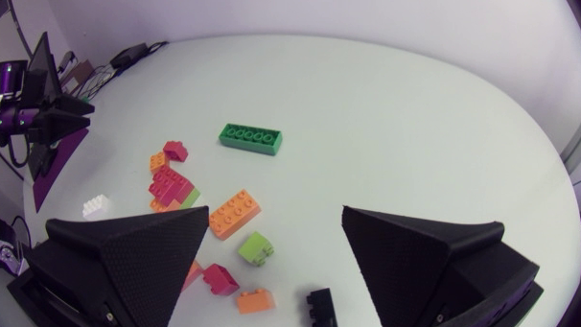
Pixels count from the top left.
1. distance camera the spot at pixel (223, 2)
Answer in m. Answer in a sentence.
The spot at pixel (223, 2) lies at roughly 0.56 m from the camera.
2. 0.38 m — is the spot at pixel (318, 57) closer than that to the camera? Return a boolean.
False
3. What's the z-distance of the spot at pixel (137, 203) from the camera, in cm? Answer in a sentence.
The spot at pixel (137, 203) is at a depth of 29 cm.
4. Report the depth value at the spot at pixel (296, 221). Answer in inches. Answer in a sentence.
In camera coordinates, the spot at pixel (296, 221) has a depth of 10 in.
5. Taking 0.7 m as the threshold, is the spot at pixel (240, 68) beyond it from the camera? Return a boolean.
False
